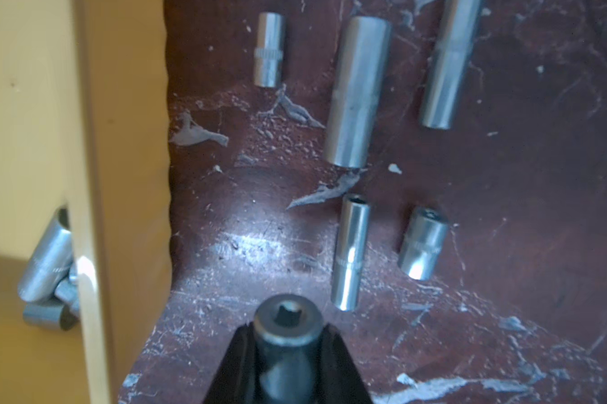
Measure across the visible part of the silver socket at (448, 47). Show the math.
Physical size ≈ 1.2 cm
Opposite edges: (436, 45), (470, 53)
Size in pixels = √((470 − 436)² + (53 − 45)²) = 35 px
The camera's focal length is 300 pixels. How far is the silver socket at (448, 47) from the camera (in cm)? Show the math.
Distance from the camera = focal length × physical size / size in pixels = 300 × 1.2 / 35 = 10.3 cm
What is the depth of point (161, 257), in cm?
13.0
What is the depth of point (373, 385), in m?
0.15
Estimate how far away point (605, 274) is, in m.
0.13
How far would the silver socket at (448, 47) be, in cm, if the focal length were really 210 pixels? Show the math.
Distance from the camera = focal length × physical size / size in pixels = 210 × 1.2 / 35 = 7.2 cm
